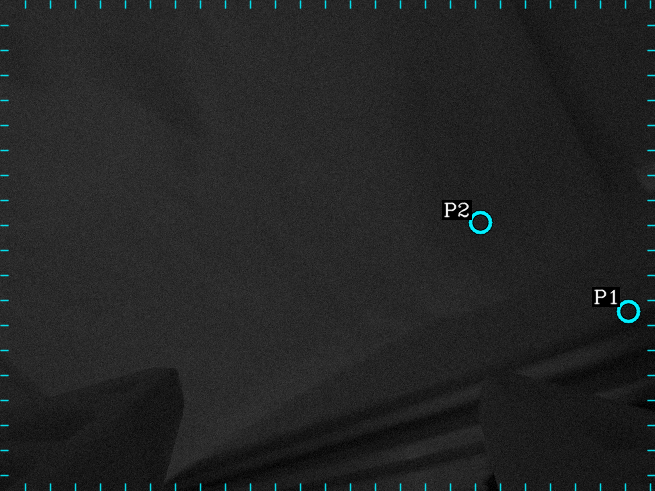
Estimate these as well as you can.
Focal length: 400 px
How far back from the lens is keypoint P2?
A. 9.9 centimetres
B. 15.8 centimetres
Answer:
B
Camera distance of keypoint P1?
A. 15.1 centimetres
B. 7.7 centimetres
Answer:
A
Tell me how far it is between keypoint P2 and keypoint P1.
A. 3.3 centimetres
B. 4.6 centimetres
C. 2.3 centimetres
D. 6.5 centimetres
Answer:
D
